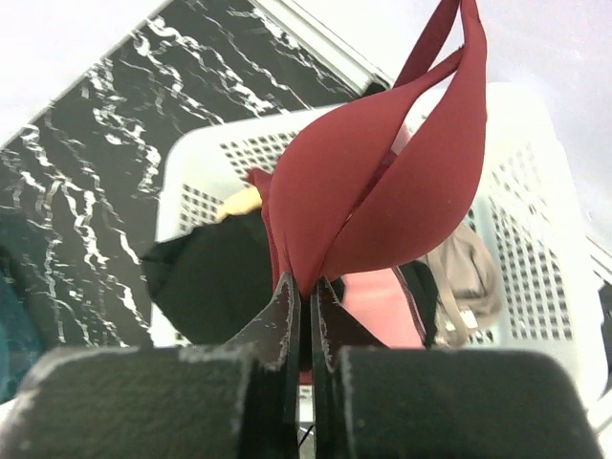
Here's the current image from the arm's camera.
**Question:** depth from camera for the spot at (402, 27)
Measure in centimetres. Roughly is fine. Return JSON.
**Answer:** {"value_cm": 40}

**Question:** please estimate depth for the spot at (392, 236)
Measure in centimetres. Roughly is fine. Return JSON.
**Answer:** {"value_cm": 13}

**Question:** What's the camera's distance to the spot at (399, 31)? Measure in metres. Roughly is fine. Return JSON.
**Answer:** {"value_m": 0.41}

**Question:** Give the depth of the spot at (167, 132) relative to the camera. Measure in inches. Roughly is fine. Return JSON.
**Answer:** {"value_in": 20}

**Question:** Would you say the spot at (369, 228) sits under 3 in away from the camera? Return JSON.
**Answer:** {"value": false}

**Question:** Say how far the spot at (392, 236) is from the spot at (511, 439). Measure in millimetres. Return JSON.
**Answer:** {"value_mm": 100}

